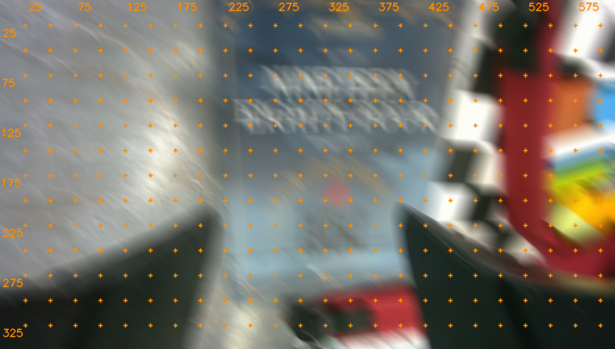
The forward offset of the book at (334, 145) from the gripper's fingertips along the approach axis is 62 mm.
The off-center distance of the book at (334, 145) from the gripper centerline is 17 mm to the right.
